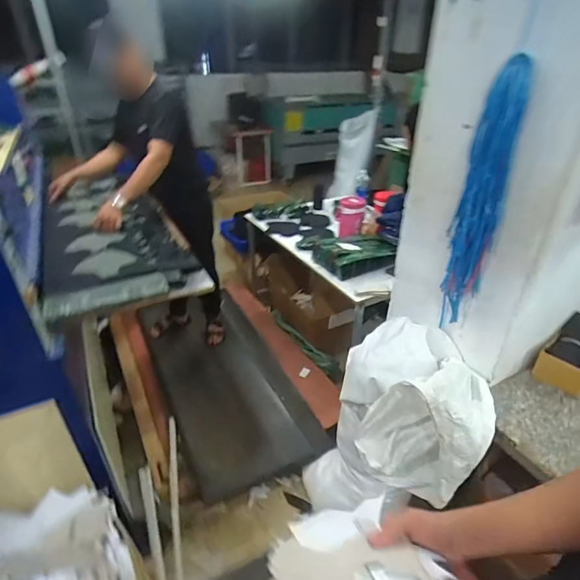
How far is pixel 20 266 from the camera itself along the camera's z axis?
948mm

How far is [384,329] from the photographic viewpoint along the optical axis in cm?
134.4

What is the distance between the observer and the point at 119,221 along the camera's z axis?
5.395 feet

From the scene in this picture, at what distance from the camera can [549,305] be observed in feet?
4.662

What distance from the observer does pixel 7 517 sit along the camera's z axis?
1129mm

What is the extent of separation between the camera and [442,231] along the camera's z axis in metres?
1.329

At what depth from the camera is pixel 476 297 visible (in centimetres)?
122.3

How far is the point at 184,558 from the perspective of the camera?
1.497 meters

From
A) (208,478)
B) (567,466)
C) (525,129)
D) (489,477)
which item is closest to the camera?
(525,129)

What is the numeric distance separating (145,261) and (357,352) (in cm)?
81.8

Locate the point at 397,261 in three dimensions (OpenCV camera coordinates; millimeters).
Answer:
(402, -106, 1450)

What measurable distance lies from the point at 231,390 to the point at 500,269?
161.5 cm

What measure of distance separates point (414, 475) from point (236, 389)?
50.13 inches

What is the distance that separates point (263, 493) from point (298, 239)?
1319mm

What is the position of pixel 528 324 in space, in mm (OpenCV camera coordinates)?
(889, 127, 1445)

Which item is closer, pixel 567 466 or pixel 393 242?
pixel 567 466

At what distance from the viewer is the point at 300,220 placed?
2.624 meters

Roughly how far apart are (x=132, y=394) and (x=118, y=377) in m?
0.226

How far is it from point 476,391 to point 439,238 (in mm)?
520

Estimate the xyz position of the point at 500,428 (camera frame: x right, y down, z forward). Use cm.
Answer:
(61.3, 40.4, 113.1)

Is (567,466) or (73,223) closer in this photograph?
(567,466)

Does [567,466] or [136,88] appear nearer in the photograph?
[567,466]

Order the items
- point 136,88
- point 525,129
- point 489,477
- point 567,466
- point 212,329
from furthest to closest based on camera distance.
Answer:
point 212,329 > point 136,88 > point 489,477 > point 567,466 > point 525,129
